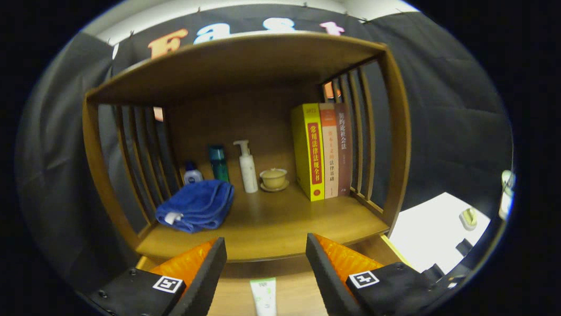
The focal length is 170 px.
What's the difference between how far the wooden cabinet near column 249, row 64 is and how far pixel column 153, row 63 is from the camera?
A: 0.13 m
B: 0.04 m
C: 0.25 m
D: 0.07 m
A: 0.13 m

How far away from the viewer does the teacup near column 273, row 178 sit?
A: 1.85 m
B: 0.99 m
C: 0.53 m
C: 0.53 m

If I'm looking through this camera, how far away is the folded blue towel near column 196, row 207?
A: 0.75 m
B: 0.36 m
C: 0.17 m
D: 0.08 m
B: 0.36 m

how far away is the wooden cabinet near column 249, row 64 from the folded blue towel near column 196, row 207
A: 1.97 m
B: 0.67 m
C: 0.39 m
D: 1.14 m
C: 0.39 m

